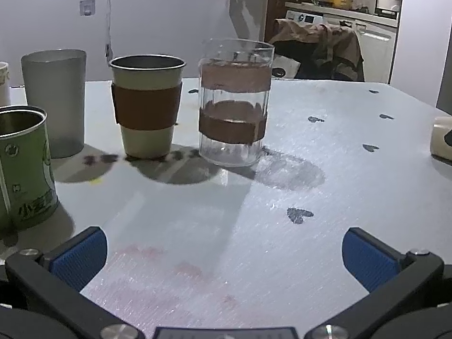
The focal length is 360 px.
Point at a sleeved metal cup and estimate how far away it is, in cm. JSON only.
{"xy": [148, 111], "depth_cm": 36.8}
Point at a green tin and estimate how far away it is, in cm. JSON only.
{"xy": [10, 169], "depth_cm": 23.6}
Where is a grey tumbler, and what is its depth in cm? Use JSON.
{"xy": [54, 102], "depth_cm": 35.1}
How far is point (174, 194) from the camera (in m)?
0.33
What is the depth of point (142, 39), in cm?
124.9
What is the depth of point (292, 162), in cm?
41.3
